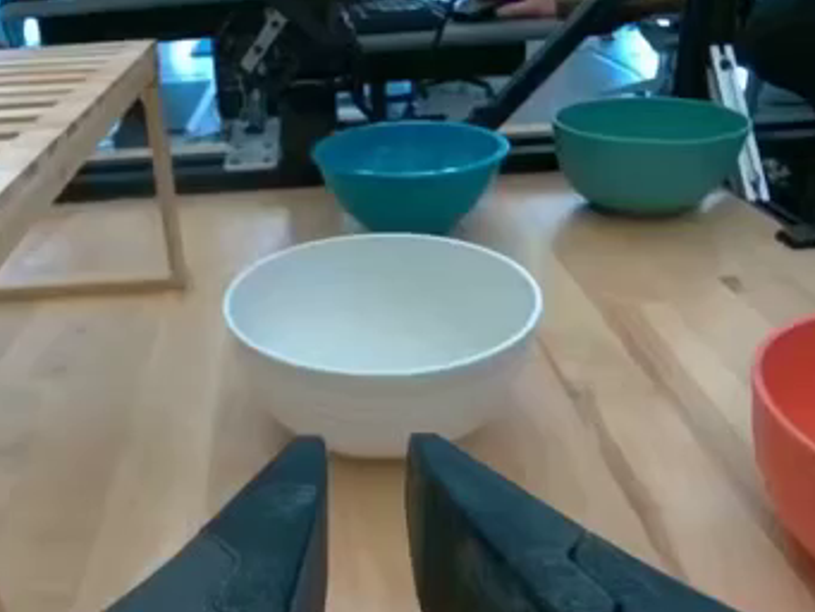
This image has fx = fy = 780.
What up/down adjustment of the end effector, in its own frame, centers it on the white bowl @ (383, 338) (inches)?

down by 3.6

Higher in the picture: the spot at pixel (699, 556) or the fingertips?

the fingertips

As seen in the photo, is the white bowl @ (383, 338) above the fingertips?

yes

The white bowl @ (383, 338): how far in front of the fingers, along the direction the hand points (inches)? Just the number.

12.5

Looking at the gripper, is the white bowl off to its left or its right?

right

